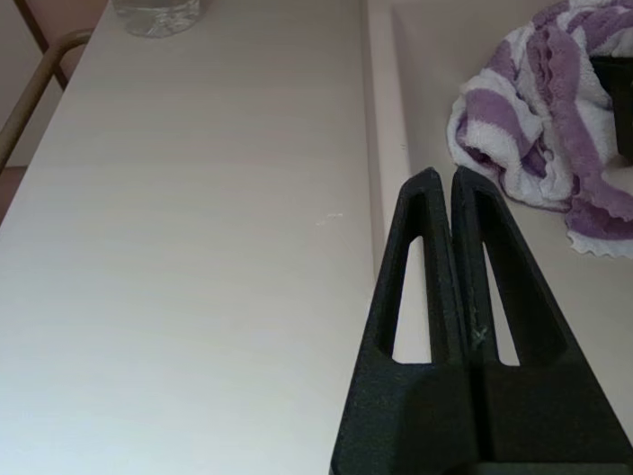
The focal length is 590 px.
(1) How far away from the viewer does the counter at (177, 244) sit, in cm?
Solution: Roughly 33.8 cm
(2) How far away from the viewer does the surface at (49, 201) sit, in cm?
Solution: Roughly 36.6 cm
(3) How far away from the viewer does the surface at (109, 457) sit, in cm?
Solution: Roughly 26.4 cm
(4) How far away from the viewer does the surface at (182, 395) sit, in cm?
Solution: Roughly 27.9 cm
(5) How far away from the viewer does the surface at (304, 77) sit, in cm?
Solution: Roughly 43.1 cm
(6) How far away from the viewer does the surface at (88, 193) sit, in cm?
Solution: Roughly 36.9 cm
